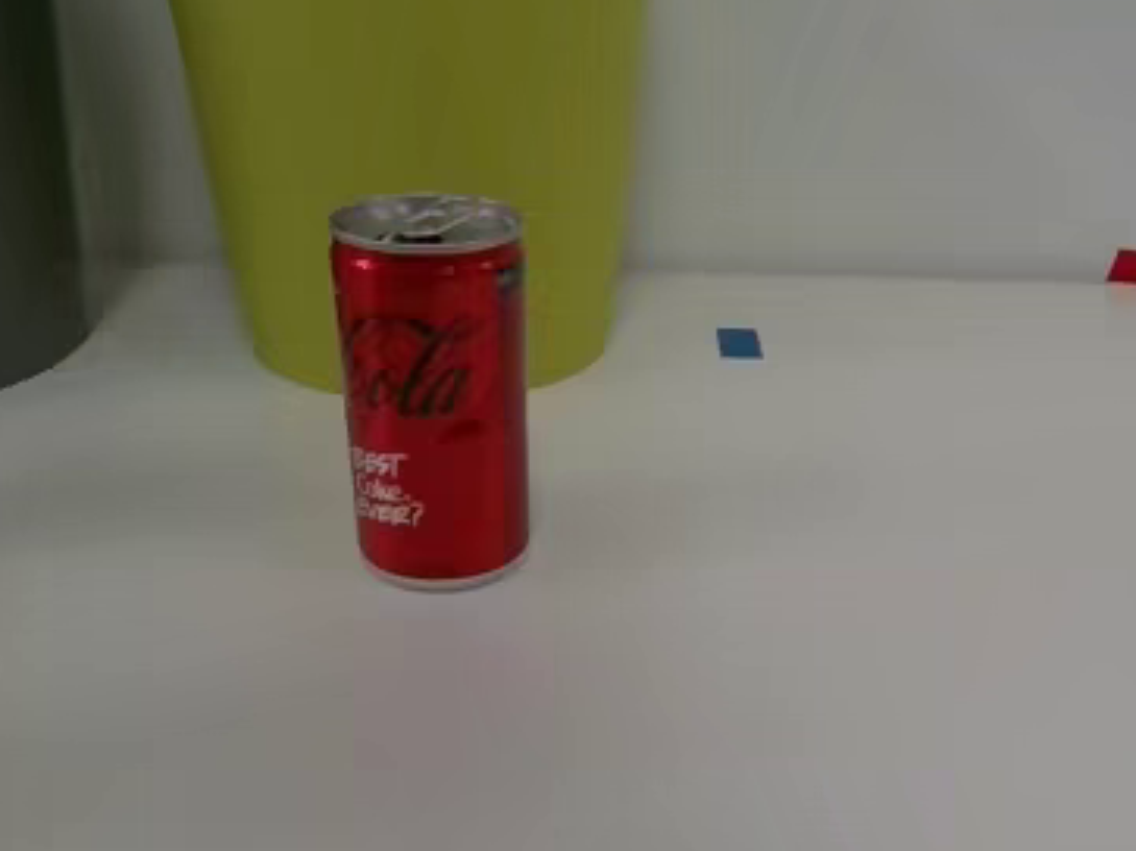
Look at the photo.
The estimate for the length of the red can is 4.3 in.
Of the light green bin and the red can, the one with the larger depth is the light green bin.
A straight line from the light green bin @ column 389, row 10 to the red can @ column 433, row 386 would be 6.2 in long.
